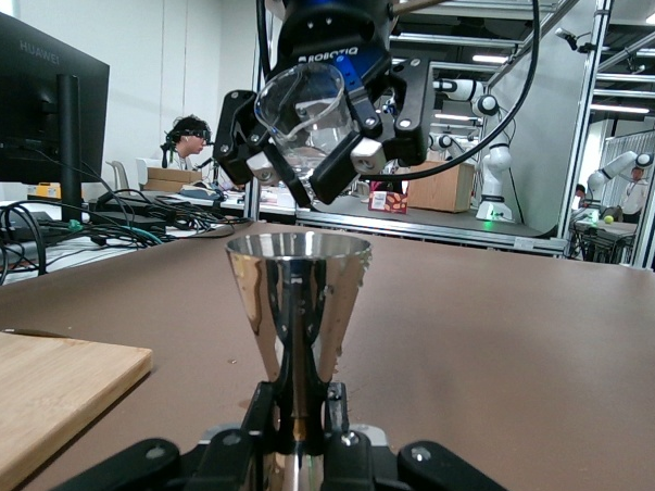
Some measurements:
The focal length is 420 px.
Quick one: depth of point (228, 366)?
Seen from the camera, point (228, 366) lies at a depth of 380 mm.
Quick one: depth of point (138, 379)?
Seen from the camera, point (138, 379) lies at a depth of 335 mm.
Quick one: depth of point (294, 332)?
Seen from the camera, point (294, 332) lies at a depth of 116 mm.
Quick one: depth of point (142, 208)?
Seen from the camera, point (142, 208) lies at a depth of 1107 mm.
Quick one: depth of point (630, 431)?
Seen from the camera, point (630, 431) lies at a depth of 333 mm.
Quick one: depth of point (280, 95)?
Seen from the camera, point (280, 95) lies at a depth of 261 mm.
